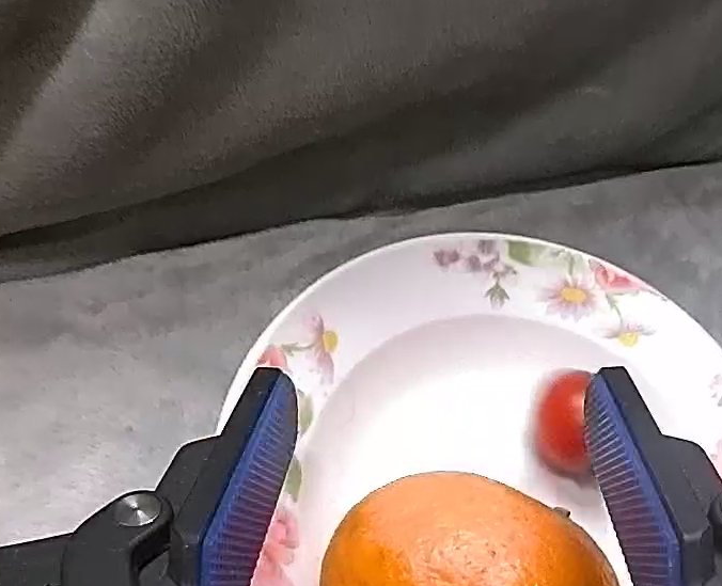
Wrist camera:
Operator: Now determine: the plate at column 455, row 273 or pixel column 293, row 350, which is farther from the camera?
Robot: the plate at column 455, row 273
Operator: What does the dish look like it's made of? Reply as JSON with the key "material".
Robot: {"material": "glazed ceramic or porcelain"}
Operator: Which sits closer to the camera, pixel column 474, row 348 or pixel column 9, row 524, in this frame?
Robot: pixel column 9, row 524
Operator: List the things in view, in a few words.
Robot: Floral plate, orange fruit, small red fruit, gripper jaws, dark fabric, grey surface
Operator: Checking: how far is pixel column 310, row 107 from my camera right now? (Unit: centimetres)
Robot: 19.9 cm
Operator: what depth is pixel column 304, row 80 at
(Unit: centimetres)
Robot: 19.0 cm
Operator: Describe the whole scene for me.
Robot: A gripper with two black and blue ridged jaws is open above a white plate with flowers around its rim. On the plate are a round orange fruit, cut off by the bottom of the picture, and a small shiny red item partly hidden by the right jaw. The plate sits on a mottled grey surface, with dark grey fabric behind it.
